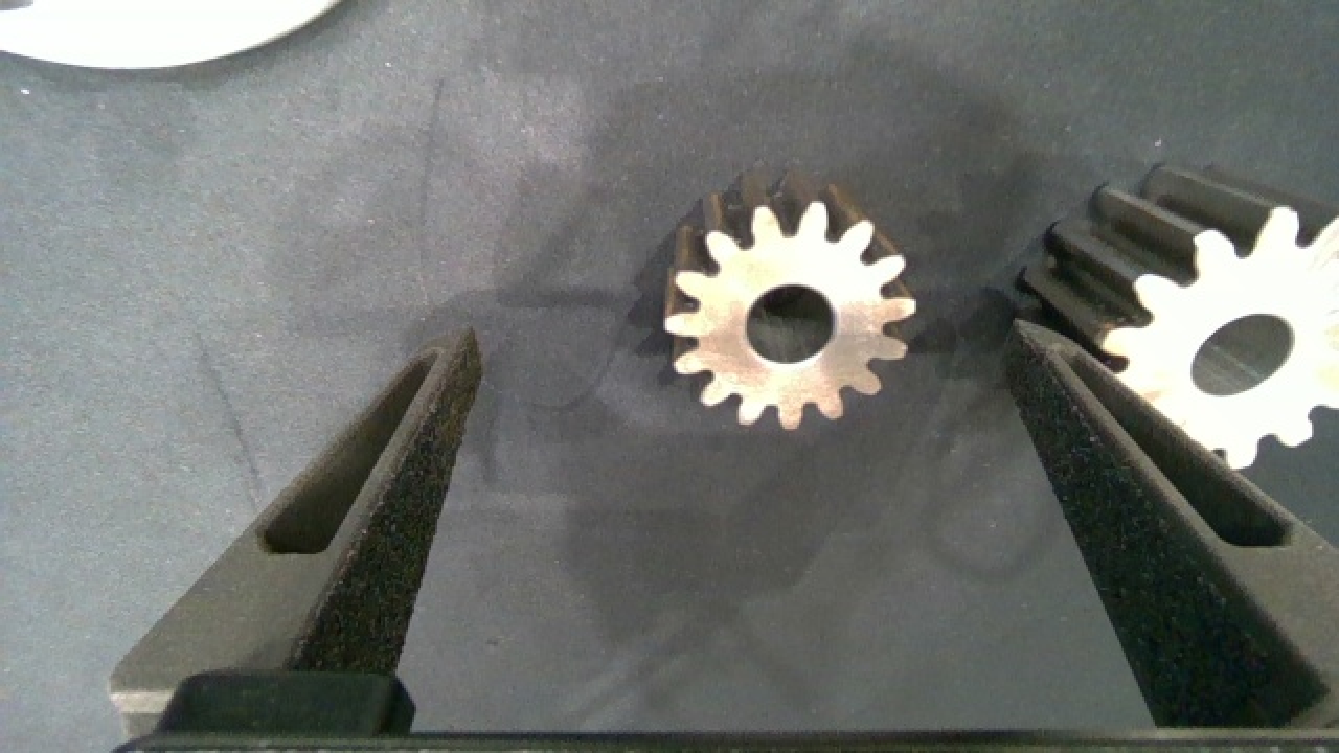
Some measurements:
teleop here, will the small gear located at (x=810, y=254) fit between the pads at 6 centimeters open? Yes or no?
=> yes
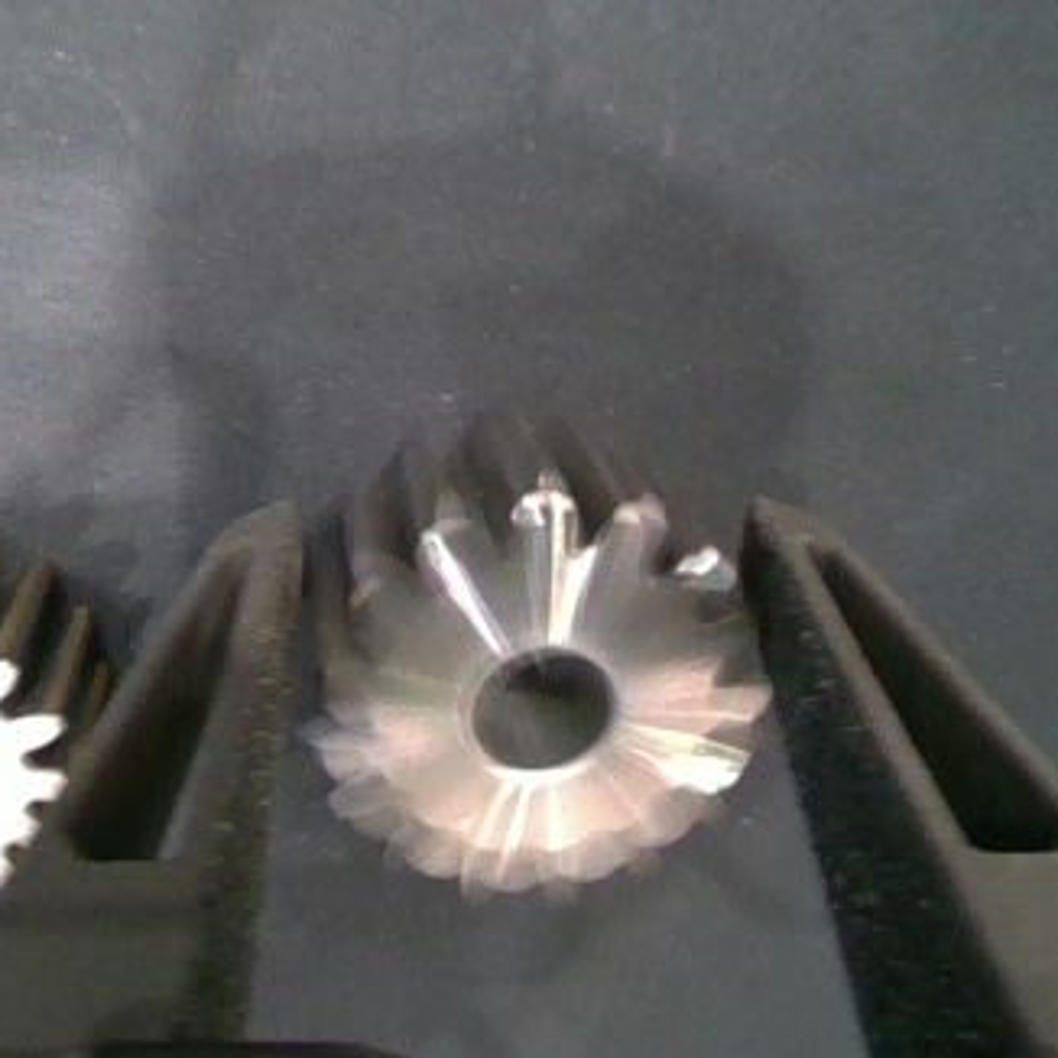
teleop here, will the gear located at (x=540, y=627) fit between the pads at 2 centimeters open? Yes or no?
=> no
